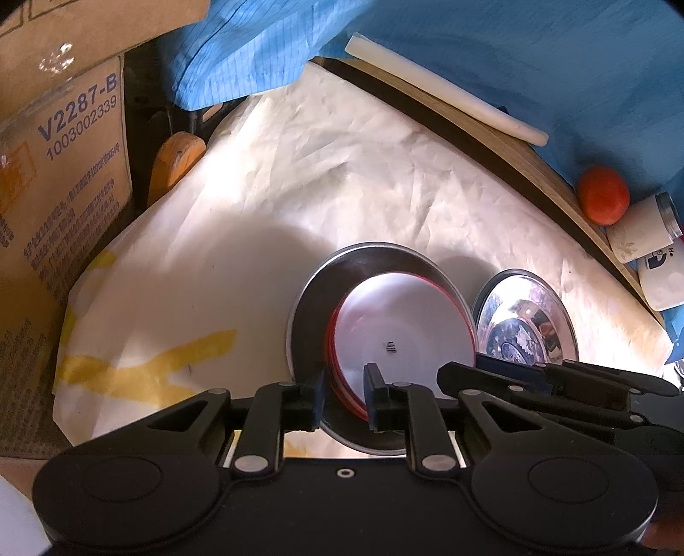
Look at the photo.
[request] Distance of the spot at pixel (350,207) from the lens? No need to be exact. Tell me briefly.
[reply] It's about 25 centimetres away.
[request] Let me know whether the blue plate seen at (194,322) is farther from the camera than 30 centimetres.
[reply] I don't see any blue plate in this image.
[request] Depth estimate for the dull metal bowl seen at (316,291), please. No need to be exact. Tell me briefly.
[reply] Roughly 17 centimetres from the viewpoint.
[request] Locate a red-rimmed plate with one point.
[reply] (402,338)
